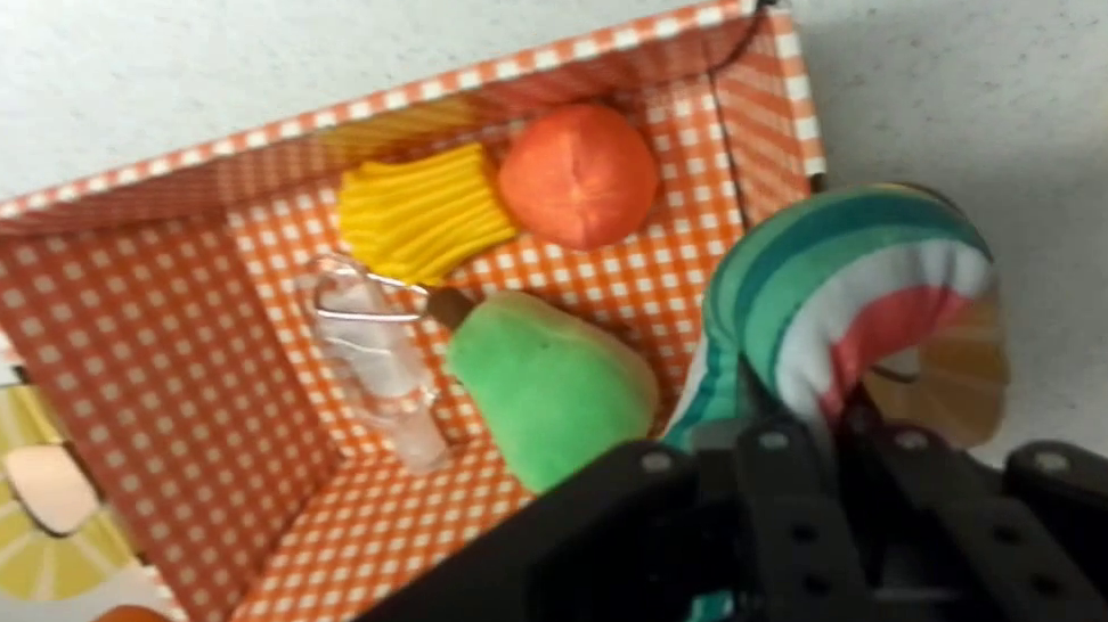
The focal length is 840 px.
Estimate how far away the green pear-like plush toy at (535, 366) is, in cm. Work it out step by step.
Real span: about 5.2 cm
Edge pixels: (476, 402), (598, 329)
Span in the image = sqrt((598 - 476)^2 + (402 - 329)^2) = 142 px
Depth = focal length * real span / span in the image = 840 * 5.2 / 142 = 30.8 cm
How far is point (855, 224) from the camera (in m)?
0.143
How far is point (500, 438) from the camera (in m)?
0.301
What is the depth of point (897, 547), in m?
0.116
